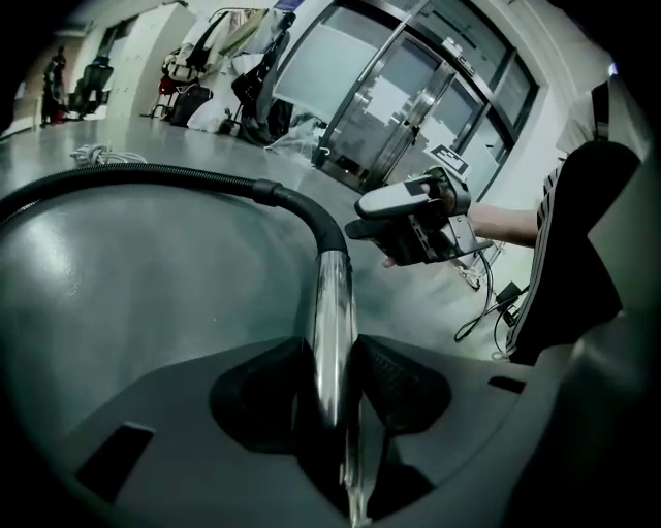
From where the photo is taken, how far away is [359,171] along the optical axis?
2.044m

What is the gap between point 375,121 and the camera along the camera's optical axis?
5.237 ft

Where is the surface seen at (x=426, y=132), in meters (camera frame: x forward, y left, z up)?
(1.601, -1.358, 1.807)

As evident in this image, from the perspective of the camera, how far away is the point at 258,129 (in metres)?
1.278

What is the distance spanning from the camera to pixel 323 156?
6.139 feet

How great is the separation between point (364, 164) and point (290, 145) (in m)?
1.053

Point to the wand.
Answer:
(333,305)

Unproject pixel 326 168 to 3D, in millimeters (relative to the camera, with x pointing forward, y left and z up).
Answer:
(2014, 27, 1311)

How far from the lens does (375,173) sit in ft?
6.712

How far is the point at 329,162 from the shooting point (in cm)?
196.1

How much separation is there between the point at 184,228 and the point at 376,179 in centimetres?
241.3

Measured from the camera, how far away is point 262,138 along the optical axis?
4.522ft

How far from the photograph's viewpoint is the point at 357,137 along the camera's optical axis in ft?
5.758

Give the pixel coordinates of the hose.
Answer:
(155, 177)
